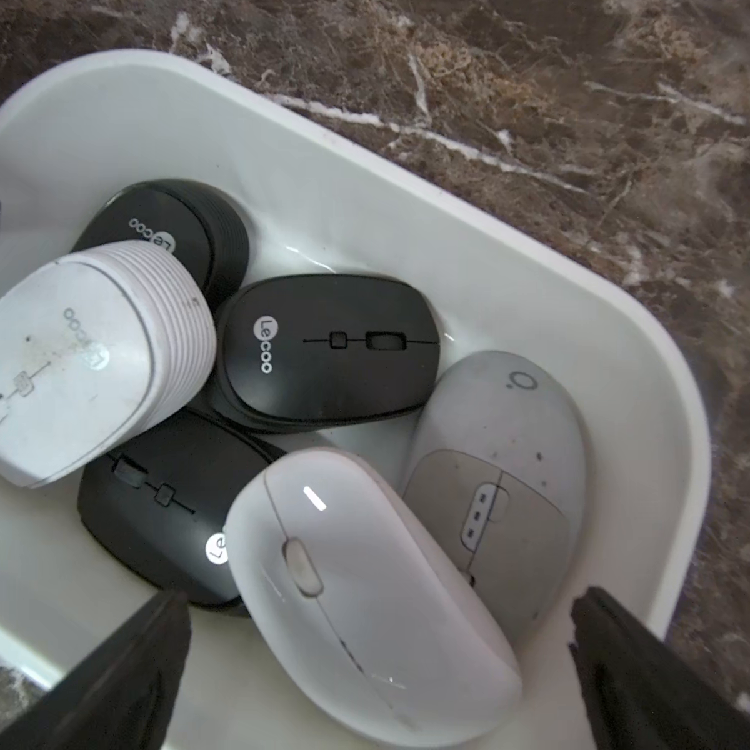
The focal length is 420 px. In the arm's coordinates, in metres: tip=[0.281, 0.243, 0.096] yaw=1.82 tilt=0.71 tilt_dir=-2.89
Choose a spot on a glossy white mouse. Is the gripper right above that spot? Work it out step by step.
Glossy white mouse: pixel (348, 585)
Going straight down, the gripper lands at: (376, 594)
Error right in the image ≈ -0.008 m
Error up in the image ≈ 0.002 m
Image right, in the arm's axes = (cos(yaw), sin(yaw)) = (cos(1.82), sin(1.82)) = (-0.247, 0.969)
Image up, in the arm's axes = (-sin(yaw), cos(yaw)) = (-0.969, -0.247)
Move = error right · image right + error up · image up = -0.008 · (-0.247, 0.969) + 0.002 · (-0.969, -0.247) = (0.000, -0.008) m
Target = tip + move = (0.281, 0.243) + (0.000, -0.008) = (0.281, 0.235) m
Distance to move = √(0.000² + (-0.008)²) = 0.008 m
Lined up (within 0.02 m)? 0.008 < 0.02, so yes
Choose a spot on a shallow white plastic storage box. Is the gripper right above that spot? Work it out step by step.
Shallow white plastic storage box: pixel (142, 110)
Going straight down, the gripper lands at: (376, 594)
Error right in the image ≈ -0.091 m
Error up in the image ≈ 0.156 m
Image right, in the arm's axes = (cos(yaw), sin(yaw)) = (cos(1.82), sin(1.82)) = (-0.247, 0.969)
Image up, in the arm's axes = (-sin(yaw), cos(yaw)) = (-0.969, -0.247)
Move = error right · image right + error up · image up = -0.091 · (-0.247, 0.969) + 0.156 · (-0.969, -0.247) = (-0.129, -0.127) m
Target = tip + move = (0.281, 0.243) + (-0.129, -0.127) = (0.152, 0.116) m
Distance to move = √((-0.129)² + (-0.127)²) = 0.181 m
Lined up (within 0.02 m)? 0.181 ≥ 0.02, so no
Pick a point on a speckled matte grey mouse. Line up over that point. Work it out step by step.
Speckled matte grey mouse: pixel (498, 454)
Going straight down, the gripper lands at: (376, 594)
Error right in the image ≈ 0.042 m
Error up in the image ≈ 0.038 m
Image right, in the arm's axes = (cos(yaw), sin(yaw)) = (cos(1.82), sin(1.82)) = (-0.247, 0.969)
Image up, in the arm's axes = (-sin(yaw), cos(yaw)) = (-0.969, -0.247)
Move = error right · image right + error up · image up = 0.042 · (-0.247, 0.969) + 0.038 · (-0.969, -0.247) = (-0.047, 0.031) m
Target = tip + move = (0.281, 0.243) + (-0.047, 0.031) = (0.234, 0.274) m
Distance to move = √((-0.047)² + 0.031²) = 0.056 m
Lined up before moving (within 0.02 m)? 0.056 ≥ 0.02, so no
